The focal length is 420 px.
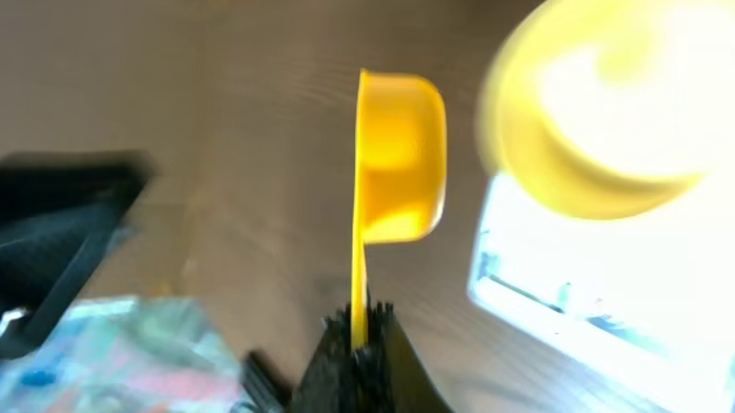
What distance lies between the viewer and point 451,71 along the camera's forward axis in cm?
37.2

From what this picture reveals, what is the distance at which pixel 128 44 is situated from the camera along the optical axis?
734mm

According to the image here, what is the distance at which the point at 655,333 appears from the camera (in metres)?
0.24

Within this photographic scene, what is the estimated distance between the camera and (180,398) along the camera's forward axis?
101.5 centimetres

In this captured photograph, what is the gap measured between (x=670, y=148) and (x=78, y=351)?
1.03 metres

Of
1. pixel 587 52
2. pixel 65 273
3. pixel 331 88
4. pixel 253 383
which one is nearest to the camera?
pixel 65 273

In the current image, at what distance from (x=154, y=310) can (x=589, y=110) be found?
94.0 cm

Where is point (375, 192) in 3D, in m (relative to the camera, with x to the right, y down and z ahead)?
(0.002, -0.004, 0.106)

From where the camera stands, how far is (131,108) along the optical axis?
2.509 feet

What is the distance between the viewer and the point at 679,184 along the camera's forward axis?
0.20m

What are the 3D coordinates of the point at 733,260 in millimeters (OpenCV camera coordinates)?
(176, 26, 209)

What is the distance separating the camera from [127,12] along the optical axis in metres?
0.72

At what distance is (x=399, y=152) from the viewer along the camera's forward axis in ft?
0.35

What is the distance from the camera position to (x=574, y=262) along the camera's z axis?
0.27 meters

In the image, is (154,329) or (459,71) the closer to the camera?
(459,71)

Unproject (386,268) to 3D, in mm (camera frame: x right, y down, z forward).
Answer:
(19, 63, 431)

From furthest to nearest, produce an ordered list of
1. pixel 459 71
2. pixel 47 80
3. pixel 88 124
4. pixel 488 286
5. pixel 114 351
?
pixel 114 351 > pixel 88 124 > pixel 47 80 > pixel 459 71 > pixel 488 286

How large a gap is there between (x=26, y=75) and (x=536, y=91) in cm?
79.3

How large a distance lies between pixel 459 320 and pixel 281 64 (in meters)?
0.45

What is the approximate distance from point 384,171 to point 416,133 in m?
0.01

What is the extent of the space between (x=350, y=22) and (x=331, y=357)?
0.48m

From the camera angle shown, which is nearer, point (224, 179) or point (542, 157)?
point (542, 157)

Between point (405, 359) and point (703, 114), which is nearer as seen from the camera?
point (405, 359)
